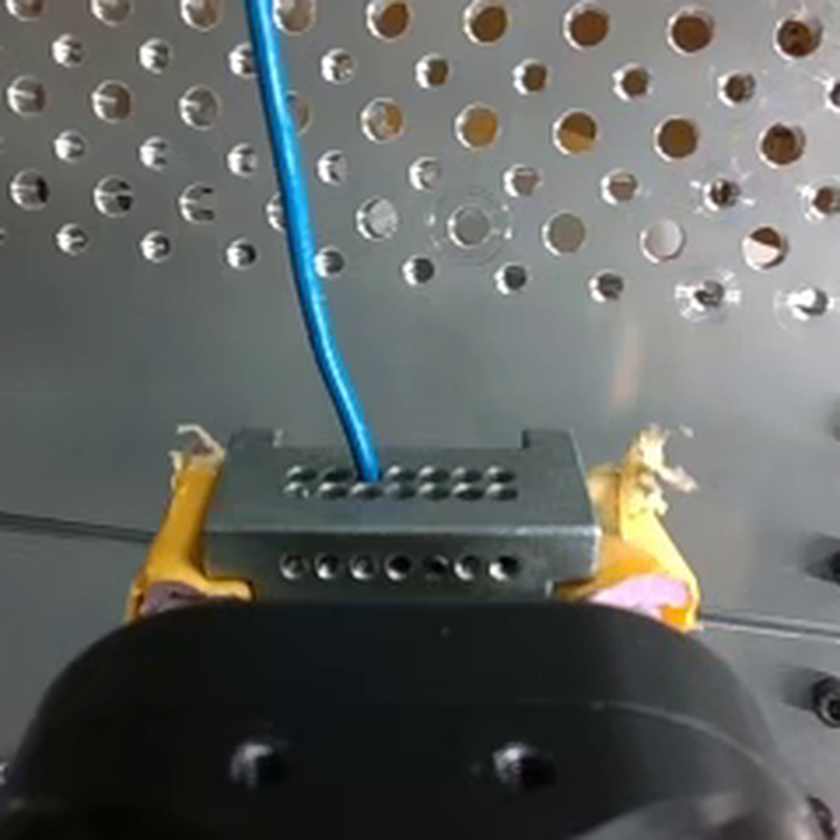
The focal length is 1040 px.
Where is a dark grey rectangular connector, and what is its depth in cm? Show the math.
Location: (474, 526)
Opposite edges: (211, 514), (589, 514)
Apparent span = 589 - 211 = 378 px
Actual span ~ 4.2 cm
Depth = focal length * actual span / apparent span = 1040 * 4.2 / 378 = 11.6 cm
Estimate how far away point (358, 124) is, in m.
0.221
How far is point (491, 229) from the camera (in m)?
0.221
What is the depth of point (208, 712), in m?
0.077
